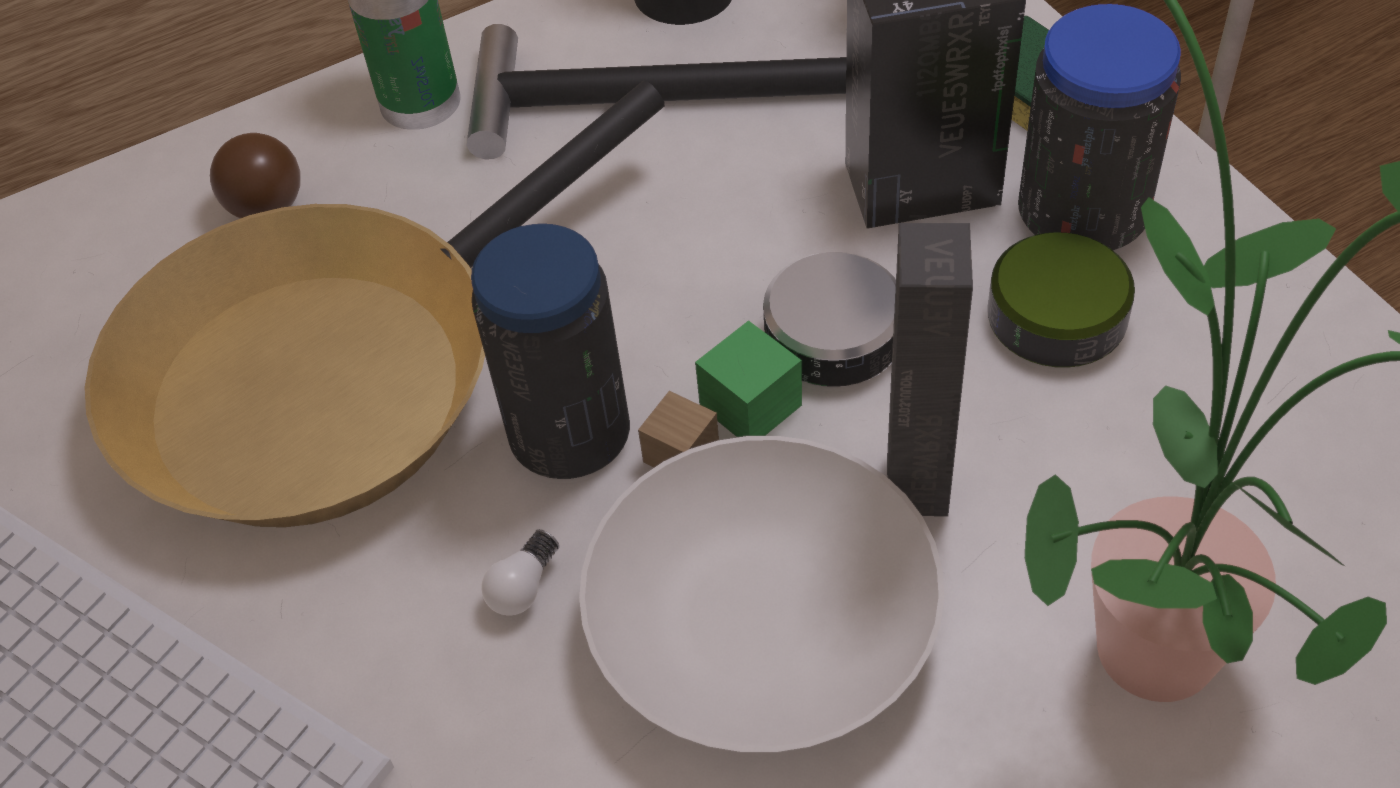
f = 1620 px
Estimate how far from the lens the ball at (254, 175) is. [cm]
~104.5 centimetres

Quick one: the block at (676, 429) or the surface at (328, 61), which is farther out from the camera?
the surface at (328, 61)

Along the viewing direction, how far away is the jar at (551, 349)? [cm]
~84.4 centimetres

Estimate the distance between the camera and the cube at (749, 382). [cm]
~92.5 centimetres

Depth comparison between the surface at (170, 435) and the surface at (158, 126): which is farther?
the surface at (158, 126)

